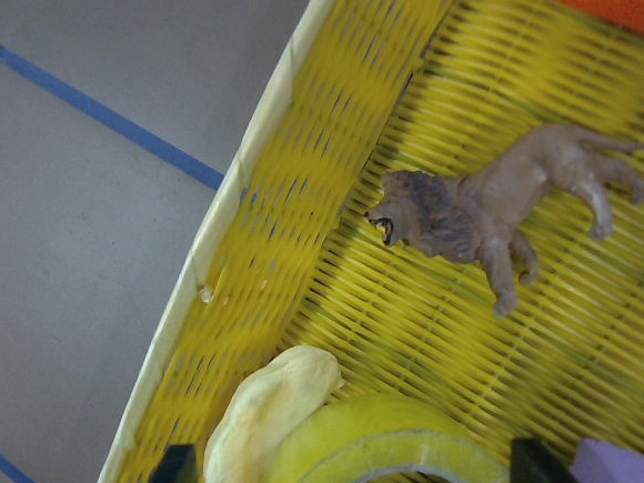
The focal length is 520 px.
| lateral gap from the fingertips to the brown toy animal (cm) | right by 5.0 |
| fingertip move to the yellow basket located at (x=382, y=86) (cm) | right by 1.9; up by 13.1; forward by 8.6 |
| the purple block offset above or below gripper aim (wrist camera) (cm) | down by 2.7 |
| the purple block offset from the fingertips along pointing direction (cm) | 3.9 |
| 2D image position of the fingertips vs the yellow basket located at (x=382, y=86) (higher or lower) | lower |
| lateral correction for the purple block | right |
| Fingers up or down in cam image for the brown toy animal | up |
